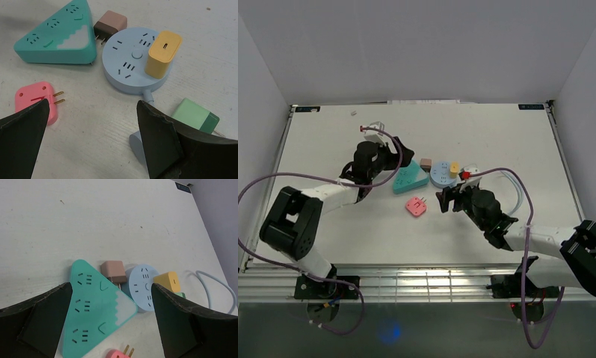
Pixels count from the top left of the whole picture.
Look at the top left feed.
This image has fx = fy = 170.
How far ahead of the fingertips is the green plug at column 195, row 117, measured along the gripper's pointing direction?
1.6 centimetres.
Would a 33 centimetres advance of the TCP along its approach vector fall short of the brown adapter at column 110, row 24?
[A] No [B] Yes
A
My fingers vs the green plug at column 195, row 117: how far apart, left to right?
[A] left 11.8 centimetres [B] right 11.8 centimetres
B
State the lateral offset of the brown adapter at column 110, row 24 with respect to the gripper tips.
[A] left 2.3 centimetres [B] right 2.3 centimetres
B
